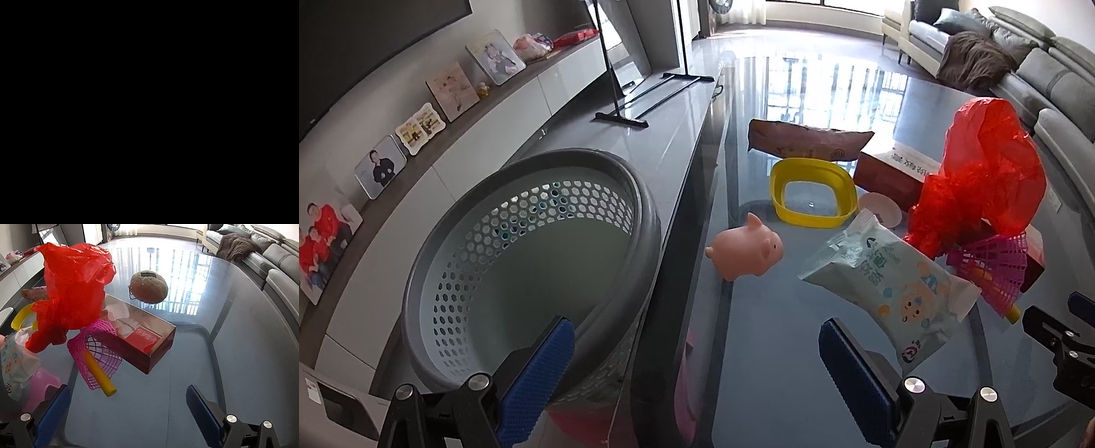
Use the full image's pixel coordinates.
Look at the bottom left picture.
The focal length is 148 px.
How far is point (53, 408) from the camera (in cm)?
8.0
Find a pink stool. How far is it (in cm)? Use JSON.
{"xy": [41, 390], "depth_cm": 16.0}
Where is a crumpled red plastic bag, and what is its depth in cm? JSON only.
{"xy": [74, 294], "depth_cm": 11.2}
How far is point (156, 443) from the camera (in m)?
0.121
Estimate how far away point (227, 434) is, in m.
0.053
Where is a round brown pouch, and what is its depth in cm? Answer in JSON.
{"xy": [149, 288], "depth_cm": 21.0}
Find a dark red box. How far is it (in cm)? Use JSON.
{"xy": [141, 342], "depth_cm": 14.5}
